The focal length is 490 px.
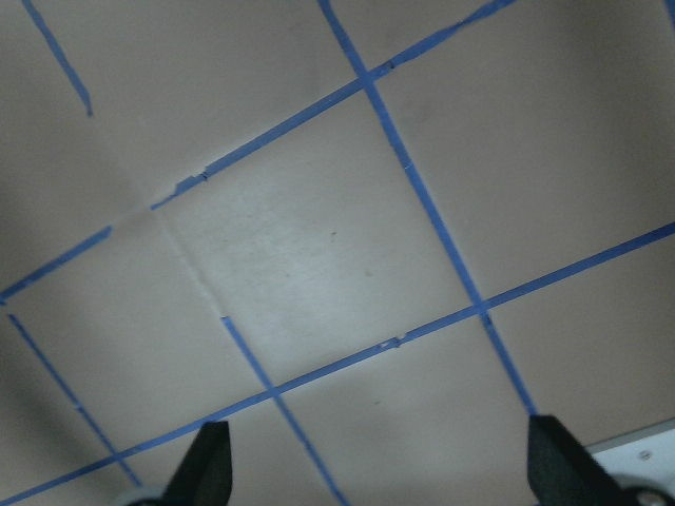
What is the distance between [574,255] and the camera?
0.452m

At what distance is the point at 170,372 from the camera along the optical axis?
56.4cm

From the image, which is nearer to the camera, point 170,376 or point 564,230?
point 564,230

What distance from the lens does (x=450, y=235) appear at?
1.521 ft

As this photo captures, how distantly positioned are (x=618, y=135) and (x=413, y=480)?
0.416 meters

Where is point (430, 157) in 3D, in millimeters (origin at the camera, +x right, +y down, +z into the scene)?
(82, -87, 444)

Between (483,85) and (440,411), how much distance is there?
1.086 feet

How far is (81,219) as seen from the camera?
51.9cm

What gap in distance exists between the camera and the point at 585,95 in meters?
0.409

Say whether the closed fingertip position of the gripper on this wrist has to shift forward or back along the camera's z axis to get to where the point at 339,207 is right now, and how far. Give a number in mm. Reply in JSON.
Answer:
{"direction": "forward", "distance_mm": 311}

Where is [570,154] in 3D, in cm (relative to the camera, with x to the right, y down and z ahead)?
(20.0, -8.6, 42.5)

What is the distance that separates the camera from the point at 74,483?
64.6 cm

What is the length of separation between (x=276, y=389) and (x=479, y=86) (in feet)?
1.227

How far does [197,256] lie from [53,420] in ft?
1.034

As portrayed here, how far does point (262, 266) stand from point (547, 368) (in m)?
0.306

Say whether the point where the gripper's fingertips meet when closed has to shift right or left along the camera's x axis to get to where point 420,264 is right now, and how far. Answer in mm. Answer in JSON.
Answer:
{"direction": "right", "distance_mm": 67}

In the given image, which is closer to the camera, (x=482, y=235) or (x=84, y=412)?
(x=482, y=235)

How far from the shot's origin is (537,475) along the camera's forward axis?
139mm

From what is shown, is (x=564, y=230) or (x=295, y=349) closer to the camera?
(x=564, y=230)

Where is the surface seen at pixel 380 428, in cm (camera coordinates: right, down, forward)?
(4.5, 19.5, 54.4)

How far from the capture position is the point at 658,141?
41.1 centimetres

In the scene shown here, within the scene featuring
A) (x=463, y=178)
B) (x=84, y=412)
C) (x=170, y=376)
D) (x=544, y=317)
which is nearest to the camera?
(x=463, y=178)

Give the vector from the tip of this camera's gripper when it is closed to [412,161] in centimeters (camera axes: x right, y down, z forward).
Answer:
(5.5, -14.1, 28.7)

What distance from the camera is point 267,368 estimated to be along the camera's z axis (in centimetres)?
54.2

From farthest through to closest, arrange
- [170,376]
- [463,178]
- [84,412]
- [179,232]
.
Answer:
[84,412] → [170,376] → [179,232] → [463,178]

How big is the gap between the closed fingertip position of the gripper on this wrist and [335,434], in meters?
0.423

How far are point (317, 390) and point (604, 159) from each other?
0.363 metres
